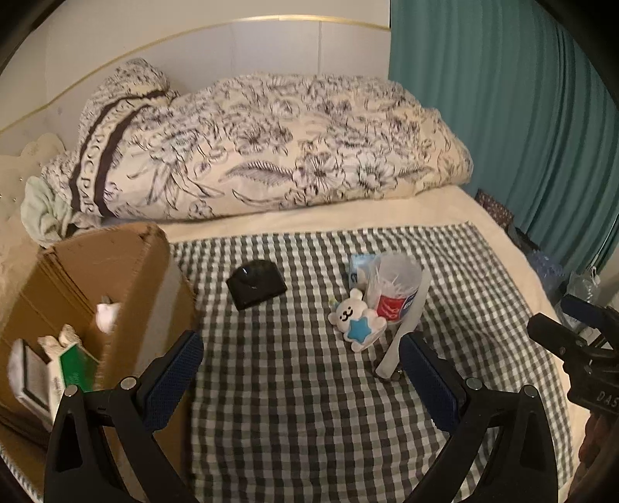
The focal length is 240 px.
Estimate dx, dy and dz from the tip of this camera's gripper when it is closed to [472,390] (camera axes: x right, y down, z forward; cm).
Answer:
(6.0, 0.8, -7.3)

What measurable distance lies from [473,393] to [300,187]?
42.4 cm

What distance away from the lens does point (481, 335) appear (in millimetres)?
253

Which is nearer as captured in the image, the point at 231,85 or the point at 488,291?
the point at 488,291

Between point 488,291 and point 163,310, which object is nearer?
point 163,310

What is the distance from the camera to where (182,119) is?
394 mm

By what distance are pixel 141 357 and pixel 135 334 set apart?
0.058 feet

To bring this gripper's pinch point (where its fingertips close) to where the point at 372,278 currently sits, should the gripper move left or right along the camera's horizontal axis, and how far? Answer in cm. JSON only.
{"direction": "right", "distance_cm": 7.9}

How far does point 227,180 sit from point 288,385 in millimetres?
350

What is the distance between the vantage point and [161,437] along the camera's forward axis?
0.453 ft

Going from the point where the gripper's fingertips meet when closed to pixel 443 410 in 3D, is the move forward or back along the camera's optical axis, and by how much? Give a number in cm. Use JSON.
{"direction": "back", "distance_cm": 6.9}

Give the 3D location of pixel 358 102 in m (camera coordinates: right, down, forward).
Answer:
(0.159, -0.447, 0.529)

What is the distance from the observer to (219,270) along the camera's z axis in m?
0.356

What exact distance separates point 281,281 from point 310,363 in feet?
0.386

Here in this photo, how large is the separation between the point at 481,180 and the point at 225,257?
1.797 meters

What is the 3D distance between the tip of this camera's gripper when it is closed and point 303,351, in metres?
0.154

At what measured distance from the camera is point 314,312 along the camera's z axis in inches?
12.13

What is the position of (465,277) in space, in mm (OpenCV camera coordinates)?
(274, 20, 327)

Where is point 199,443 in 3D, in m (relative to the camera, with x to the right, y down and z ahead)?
(-0.104, 0.183, 0.179)

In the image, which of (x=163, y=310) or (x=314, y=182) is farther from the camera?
(x=314, y=182)

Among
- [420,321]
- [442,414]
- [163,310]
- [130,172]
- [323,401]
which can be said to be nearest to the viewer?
[442,414]

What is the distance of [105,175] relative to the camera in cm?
34.2

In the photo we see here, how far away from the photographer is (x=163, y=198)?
1.268 ft

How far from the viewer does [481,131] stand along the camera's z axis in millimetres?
986

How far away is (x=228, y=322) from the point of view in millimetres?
296

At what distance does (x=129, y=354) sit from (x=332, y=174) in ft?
1.412

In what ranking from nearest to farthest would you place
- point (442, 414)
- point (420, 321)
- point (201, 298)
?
point (442, 414)
point (420, 321)
point (201, 298)
